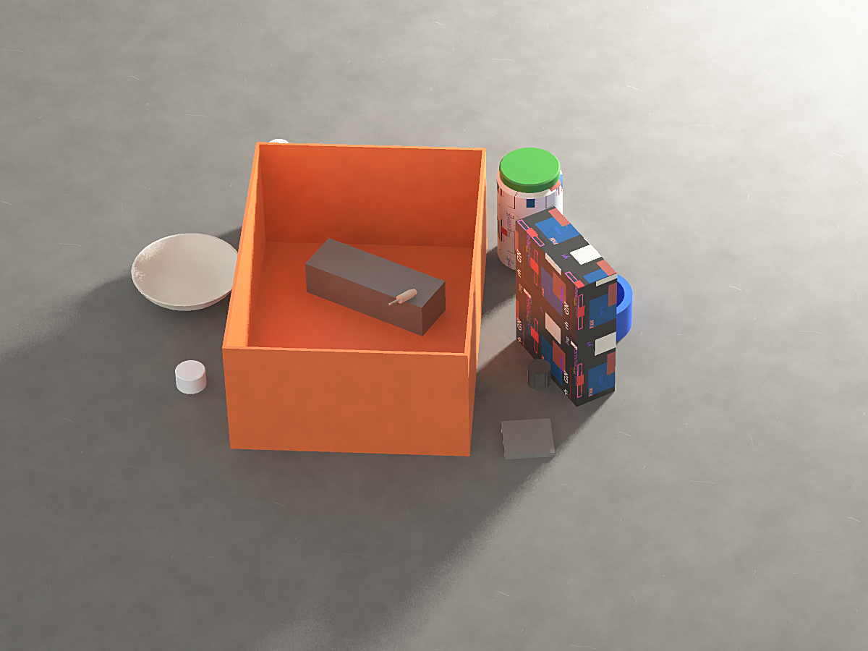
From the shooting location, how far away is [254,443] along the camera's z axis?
4.322 meters

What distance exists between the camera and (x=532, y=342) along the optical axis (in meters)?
4.426

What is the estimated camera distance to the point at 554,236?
4.314 m

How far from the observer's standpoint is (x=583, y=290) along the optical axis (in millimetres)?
4247

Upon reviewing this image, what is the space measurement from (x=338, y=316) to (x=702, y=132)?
620 mm

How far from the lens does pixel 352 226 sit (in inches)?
180.85

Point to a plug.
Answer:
(403, 296)

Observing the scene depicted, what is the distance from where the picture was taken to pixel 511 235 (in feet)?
14.852

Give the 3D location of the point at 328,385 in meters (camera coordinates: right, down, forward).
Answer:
(-0.130, 0.074, 4.247)

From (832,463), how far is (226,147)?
3.318ft

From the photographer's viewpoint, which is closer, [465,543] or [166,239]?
[465,543]

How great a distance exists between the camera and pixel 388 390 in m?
4.245

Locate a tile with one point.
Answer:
[527, 438]

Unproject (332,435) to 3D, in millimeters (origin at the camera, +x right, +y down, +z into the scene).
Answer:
(-126, 137, 4303)

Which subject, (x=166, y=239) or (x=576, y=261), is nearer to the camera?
(x=576, y=261)

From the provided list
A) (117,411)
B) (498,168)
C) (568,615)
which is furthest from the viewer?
(498,168)

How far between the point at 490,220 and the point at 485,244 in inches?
3.51

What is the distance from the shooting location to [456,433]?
14.064 feet

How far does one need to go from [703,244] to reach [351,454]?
0.605 m
